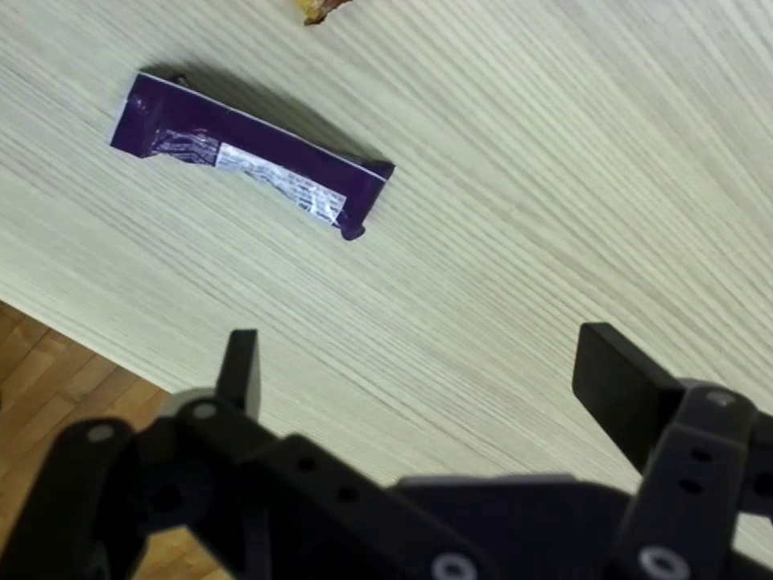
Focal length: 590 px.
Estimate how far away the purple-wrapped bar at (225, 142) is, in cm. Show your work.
Physical size ≈ 13.6 cm
Edge pixels: (124, 102), (375, 201)
Size in the image = √((375 - 124)² + (201 - 102)²) = 270 px
Distance = focal length × physical size / size in the image = 590 × 13.6 / 270 = 29.7 cm
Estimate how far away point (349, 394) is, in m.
0.412
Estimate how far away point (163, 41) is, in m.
0.294
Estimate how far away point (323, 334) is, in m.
0.385
